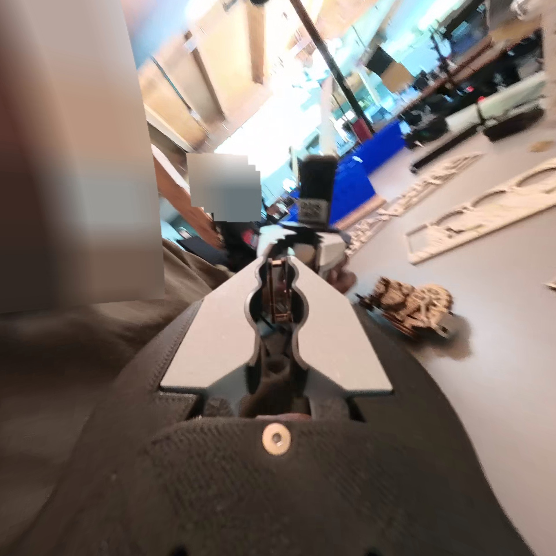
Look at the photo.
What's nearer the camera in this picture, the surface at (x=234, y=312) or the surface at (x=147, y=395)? surface at (x=147, y=395)
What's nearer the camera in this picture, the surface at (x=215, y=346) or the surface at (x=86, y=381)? surface at (x=215, y=346)
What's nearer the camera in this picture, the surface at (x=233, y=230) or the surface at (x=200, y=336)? surface at (x=200, y=336)
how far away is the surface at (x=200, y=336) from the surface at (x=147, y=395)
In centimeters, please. 2
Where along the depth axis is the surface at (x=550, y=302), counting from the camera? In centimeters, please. 15
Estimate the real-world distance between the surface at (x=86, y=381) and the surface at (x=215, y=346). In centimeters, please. 15
